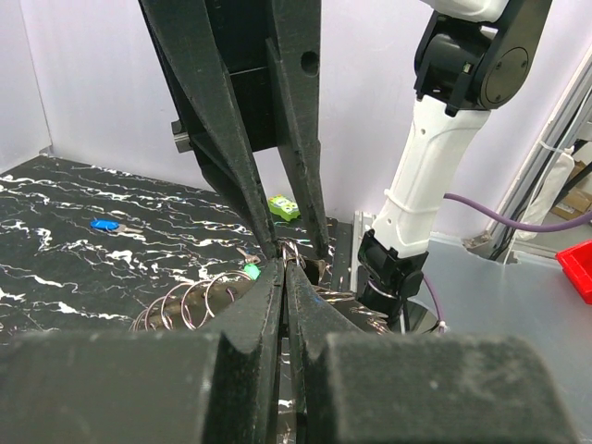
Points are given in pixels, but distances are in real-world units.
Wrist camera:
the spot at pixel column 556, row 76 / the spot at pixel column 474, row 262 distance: 362 mm
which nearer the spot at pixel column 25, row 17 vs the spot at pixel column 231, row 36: the spot at pixel column 231, row 36
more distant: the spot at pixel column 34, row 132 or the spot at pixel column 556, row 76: the spot at pixel column 34, row 132
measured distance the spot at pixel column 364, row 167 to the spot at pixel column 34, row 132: 746 mm
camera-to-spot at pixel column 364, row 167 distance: 759 mm
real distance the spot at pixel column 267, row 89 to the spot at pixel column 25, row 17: 838 mm
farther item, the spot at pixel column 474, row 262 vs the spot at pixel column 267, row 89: the spot at pixel column 474, row 262
